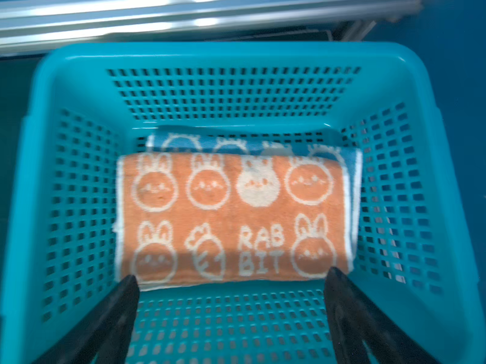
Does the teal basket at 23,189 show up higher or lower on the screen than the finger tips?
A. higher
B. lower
A.
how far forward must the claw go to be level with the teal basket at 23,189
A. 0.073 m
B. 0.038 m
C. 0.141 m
A.
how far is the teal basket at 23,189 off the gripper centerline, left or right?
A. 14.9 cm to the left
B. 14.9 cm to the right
A.
